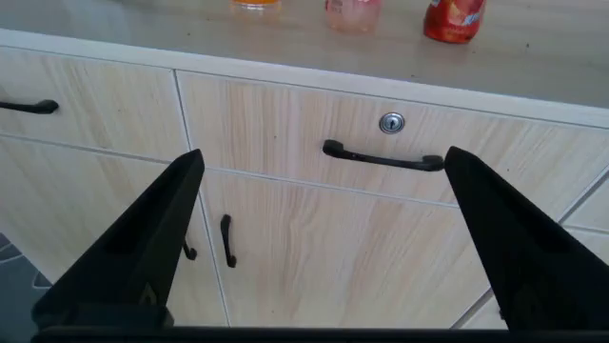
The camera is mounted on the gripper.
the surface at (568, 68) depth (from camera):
34.7 cm
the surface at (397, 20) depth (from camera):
39.8 cm
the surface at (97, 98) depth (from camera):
34.6 cm
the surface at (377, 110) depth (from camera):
31.2 cm
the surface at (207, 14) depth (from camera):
35.9 cm
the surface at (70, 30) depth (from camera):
30.4 cm
